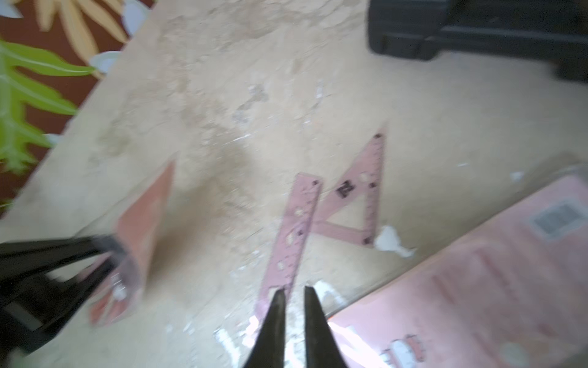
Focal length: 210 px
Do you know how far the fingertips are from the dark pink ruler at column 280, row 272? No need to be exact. The dark pink ruler at column 280, row 272 is 11 cm away.
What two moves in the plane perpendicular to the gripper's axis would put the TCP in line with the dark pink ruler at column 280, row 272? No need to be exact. You'd move 1 cm left and 7 cm down.
